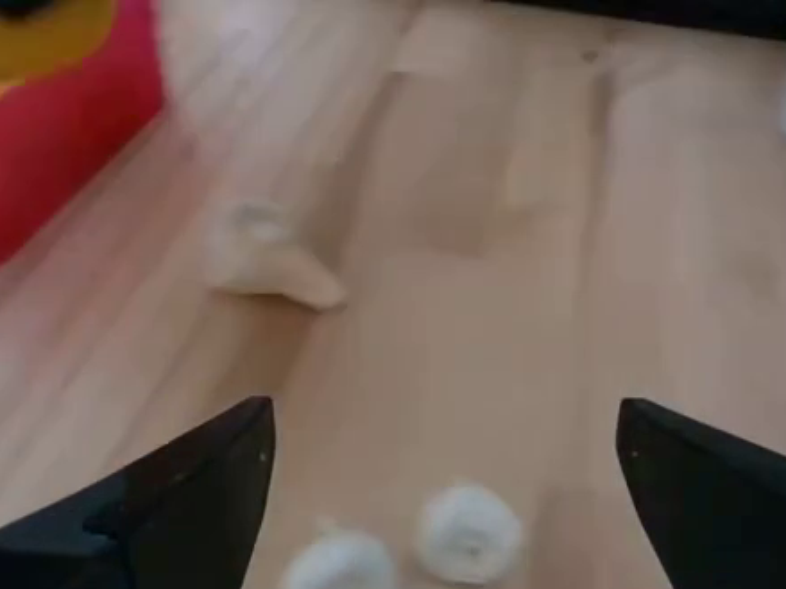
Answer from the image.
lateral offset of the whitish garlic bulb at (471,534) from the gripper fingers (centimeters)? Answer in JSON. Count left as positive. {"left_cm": -1.3}
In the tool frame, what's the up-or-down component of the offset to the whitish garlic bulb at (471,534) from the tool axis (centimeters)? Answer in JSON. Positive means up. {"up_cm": -7.8}
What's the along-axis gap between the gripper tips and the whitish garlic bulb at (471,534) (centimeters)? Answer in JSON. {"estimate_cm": 6.4}
